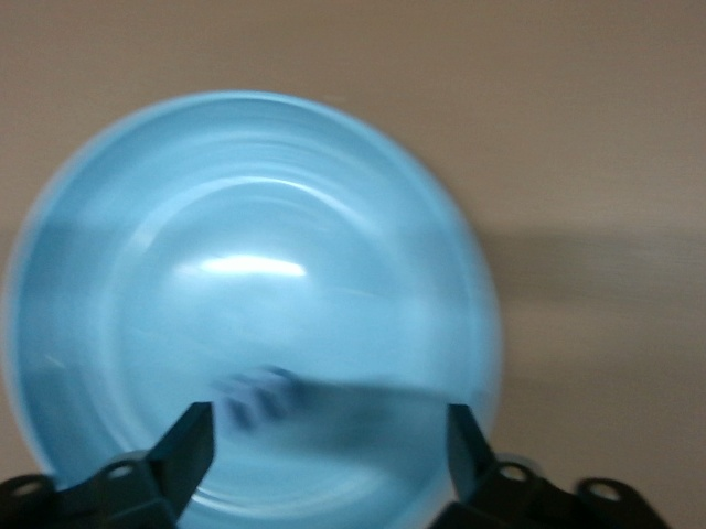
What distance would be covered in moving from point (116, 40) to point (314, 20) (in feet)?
0.308

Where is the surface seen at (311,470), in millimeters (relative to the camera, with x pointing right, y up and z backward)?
(-19, -86, -183)

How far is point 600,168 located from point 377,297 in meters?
0.108

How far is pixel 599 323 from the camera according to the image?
0.588 feet

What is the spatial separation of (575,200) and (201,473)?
17.7 centimetres

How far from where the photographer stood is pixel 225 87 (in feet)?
0.631

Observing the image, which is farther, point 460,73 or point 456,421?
point 460,73

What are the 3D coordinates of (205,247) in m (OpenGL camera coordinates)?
(-0.066, 0.010, -0.187)

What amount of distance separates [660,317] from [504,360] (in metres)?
0.066

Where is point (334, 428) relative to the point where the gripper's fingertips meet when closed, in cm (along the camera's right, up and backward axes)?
(0.1, -0.6, -1.8)

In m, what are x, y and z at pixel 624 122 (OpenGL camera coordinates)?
(0.112, 0.061, -0.176)

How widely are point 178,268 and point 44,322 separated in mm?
62

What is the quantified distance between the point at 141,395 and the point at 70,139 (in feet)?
0.409

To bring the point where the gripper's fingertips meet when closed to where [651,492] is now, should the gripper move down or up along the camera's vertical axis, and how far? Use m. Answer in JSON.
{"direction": "down", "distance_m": 0.032}

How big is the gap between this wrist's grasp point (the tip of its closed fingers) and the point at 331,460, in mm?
26

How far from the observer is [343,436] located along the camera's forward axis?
0.182 m

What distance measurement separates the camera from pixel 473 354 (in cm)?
17.5

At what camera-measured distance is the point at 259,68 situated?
0.190 metres

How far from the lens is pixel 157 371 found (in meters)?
0.191

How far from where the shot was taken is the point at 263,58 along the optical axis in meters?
0.190

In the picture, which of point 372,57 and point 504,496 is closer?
point 504,496

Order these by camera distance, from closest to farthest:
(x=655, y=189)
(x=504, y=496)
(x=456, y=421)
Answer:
1. (x=504, y=496)
2. (x=456, y=421)
3. (x=655, y=189)

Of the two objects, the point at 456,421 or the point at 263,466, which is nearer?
the point at 456,421

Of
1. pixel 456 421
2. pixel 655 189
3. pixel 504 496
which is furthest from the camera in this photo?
pixel 655 189

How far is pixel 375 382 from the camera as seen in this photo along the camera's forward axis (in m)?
0.180

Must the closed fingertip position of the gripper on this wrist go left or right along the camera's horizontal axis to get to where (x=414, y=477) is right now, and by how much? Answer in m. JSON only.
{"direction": "right", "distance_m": 0.033}

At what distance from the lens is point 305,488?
7.17 inches
